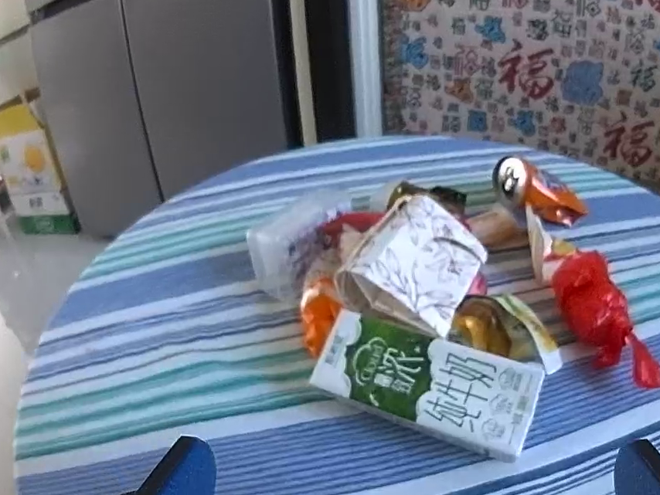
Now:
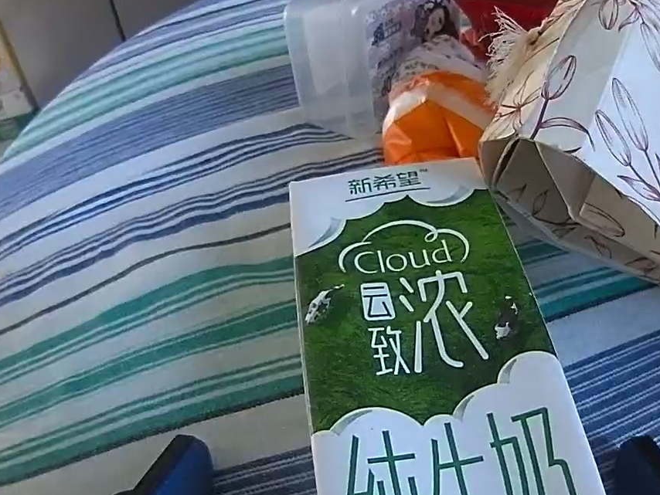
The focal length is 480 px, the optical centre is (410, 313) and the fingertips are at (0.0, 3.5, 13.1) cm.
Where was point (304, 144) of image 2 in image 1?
[258, 303]
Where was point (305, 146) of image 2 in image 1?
[259, 304]
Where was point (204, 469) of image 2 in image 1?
[207, 470]
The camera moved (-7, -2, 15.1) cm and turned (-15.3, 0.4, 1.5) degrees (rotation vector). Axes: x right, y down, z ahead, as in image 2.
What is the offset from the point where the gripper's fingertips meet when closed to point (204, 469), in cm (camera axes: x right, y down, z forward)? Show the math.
Match in image 1: (207, 470)
Lens distortion: too large to triangulate
Depth by eye ≈ 11.2 cm
Right of the camera ≈ -5.3 cm
Down from the camera ≈ 4.1 cm
Offset = (right, down, depth) - fingertips = (-5.3, 4.1, 11.2) - (0.0, 3.5, 13.1) = (-5.3, 0.6, -1.9) cm
Would the fingertips close on that exact spot? no
